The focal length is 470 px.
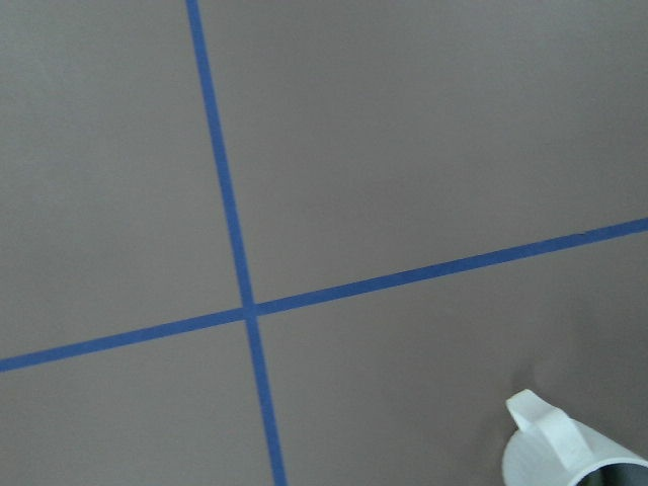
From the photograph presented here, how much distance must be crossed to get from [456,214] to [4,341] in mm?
377

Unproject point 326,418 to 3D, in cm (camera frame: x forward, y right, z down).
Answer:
(36.6, 0.2, 13.4)

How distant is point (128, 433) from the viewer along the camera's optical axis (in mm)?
370

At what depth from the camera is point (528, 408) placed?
343 mm

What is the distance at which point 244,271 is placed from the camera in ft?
1.234

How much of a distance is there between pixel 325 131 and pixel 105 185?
185mm

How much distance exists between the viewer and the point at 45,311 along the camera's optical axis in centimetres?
38.0

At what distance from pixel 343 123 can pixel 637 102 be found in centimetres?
23.4

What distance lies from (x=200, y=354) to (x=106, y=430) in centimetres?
9.5

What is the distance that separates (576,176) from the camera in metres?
0.371

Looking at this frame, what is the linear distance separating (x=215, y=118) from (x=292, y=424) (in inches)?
9.93

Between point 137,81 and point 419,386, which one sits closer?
point 419,386

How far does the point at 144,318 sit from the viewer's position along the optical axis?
0.377 meters

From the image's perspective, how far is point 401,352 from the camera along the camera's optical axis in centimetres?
36.7

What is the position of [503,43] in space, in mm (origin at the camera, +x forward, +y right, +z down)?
(381, 145, -164)

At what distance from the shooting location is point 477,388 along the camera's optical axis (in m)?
0.363

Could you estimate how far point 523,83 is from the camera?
37.8cm

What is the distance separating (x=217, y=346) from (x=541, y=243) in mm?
267

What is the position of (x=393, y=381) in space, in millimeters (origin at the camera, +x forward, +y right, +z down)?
(366, 53, 105)
